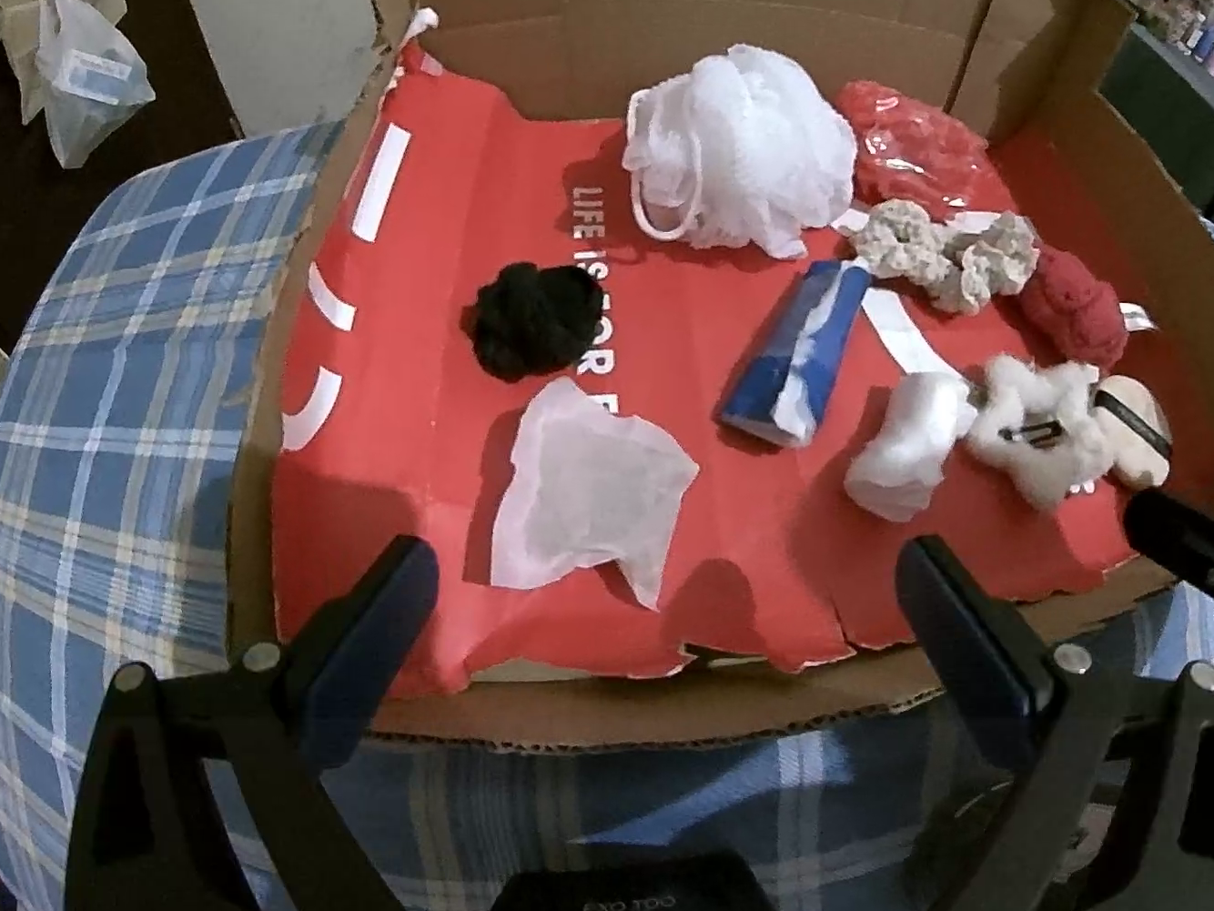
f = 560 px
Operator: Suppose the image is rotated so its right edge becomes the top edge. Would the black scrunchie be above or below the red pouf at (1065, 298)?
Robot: below
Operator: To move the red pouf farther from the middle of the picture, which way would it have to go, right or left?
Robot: right
